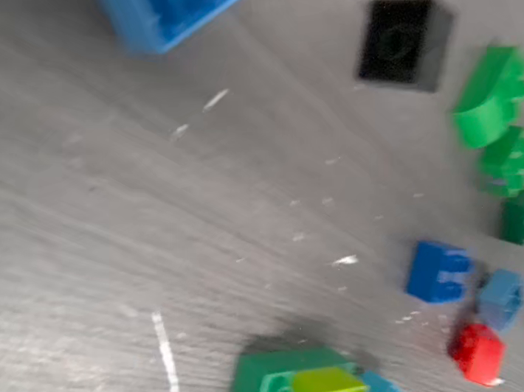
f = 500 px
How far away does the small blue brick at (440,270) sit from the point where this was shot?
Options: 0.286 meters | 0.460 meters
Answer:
0.286 meters
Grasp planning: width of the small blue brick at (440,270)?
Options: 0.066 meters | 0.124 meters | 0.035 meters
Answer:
0.035 meters
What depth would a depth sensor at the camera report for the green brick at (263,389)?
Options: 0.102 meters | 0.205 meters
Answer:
0.205 meters
